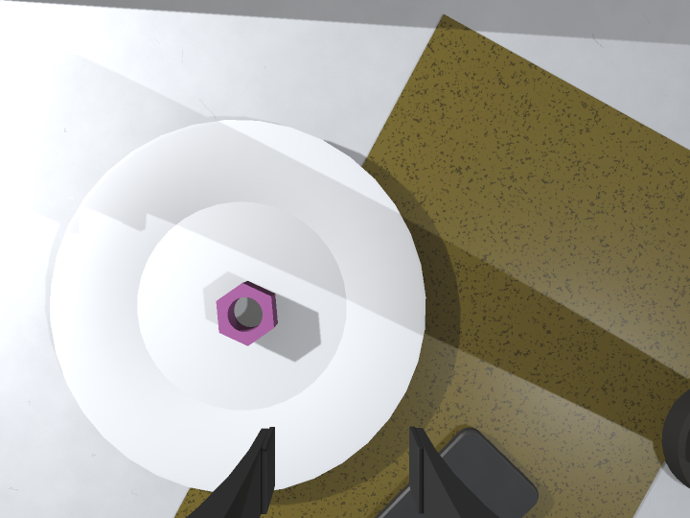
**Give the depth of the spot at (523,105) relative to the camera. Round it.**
35 centimetres

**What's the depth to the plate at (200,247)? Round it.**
34 centimetres

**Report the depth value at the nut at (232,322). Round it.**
33 centimetres

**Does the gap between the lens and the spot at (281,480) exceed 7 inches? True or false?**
true

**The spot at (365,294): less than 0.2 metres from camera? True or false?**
false

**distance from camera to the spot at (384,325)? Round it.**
34 centimetres

